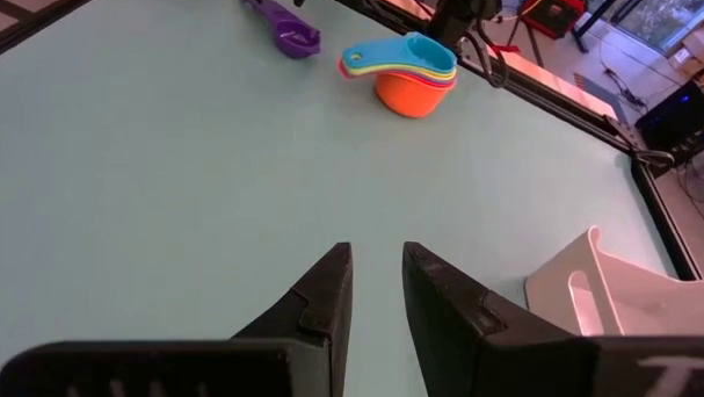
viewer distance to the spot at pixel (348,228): 32cm
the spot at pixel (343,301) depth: 8cm
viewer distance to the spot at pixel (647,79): 364cm
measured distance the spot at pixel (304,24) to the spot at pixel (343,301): 43cm
